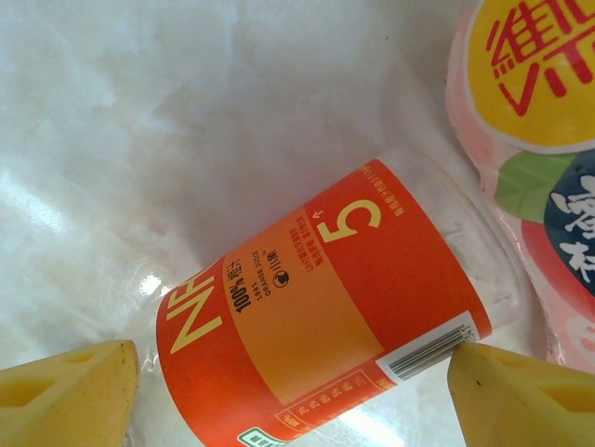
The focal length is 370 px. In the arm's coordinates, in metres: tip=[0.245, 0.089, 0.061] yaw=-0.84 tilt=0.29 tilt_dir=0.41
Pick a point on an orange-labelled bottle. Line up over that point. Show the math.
Orange-labelled bottle: at (316, 307)
Spot straight below the gripper: (294, 360)
Offset right in the image ≈ 0.005 m
Offset up in the image ≈ 0.016 m
Image right, in the arm's axes = (cos(yaw), sin(yaw)) = (cos(-0.84), sin(-0.84)) = (0.667, -0.745)
Image up, in the arm's axes = (-sin(yaw), cos(yaw)) = (0.745, 0.667)
Move = offset right × image right + offset up × image up = 0.005 × (0.667, -0.745) + 0.016 × (0.745, 0.667) = (0.015, 0.007) m
Goal = tip + move = (0.245, 0.089) + (0.015, 0.007) = (0.260, 0.096) m
Length of the move = √(0.015² + 0.007²) = 0.017 m
Lined up before moving (within 0.02 m)? 0.017 < 0.02, so yes
